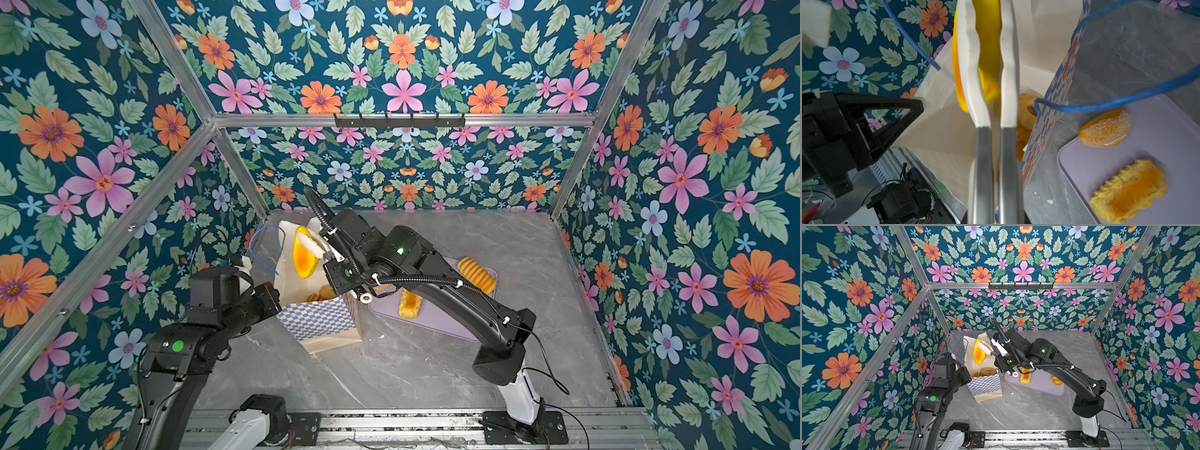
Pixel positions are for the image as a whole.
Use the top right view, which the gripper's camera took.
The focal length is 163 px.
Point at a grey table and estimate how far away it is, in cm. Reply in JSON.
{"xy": [1065, 221], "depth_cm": 36.2}
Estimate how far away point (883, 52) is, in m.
0.460
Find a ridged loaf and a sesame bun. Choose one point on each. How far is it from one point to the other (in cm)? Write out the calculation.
Ridged loaf: pixel (1128, 192), depth ≈ 30.7 cm
Sesame bun: pixel (1106, 129), depth ≈ 32.6 cm
Gap in the image plane ≈ 11.4 cm
Depth gap = 32.6 - 30.7 = 1.9 cm
Distance = √(gap in the image plane² + depth gap²) = √(11.4² + 1.9²) = 11.6 cm
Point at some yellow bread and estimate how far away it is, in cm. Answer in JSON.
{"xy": [987, 46], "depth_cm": 9.5}
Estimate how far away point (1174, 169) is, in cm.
32.9
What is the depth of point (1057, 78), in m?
0.163
